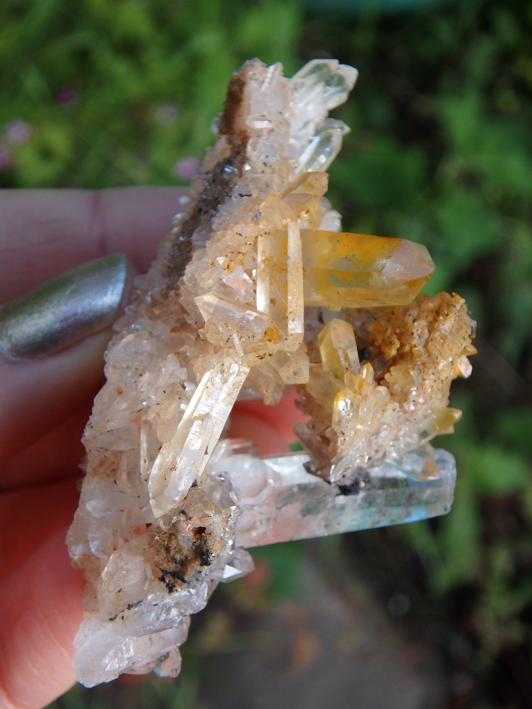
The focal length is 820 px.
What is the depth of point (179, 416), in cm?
12.0
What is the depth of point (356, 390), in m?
0.126
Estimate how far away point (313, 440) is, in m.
0.135
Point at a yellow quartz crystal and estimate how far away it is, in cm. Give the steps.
Pixel: (362, 270)
Endpoints: (304, 267), (431, 273)
Apparent size = sqrt((431 - 304)^2 + (273 - 267)^2) = 127 px
True size ≈ 1.9 cm
Distance = focal length * true size / apparent size = 820 * 1.9 / 127 = 12.3 cm
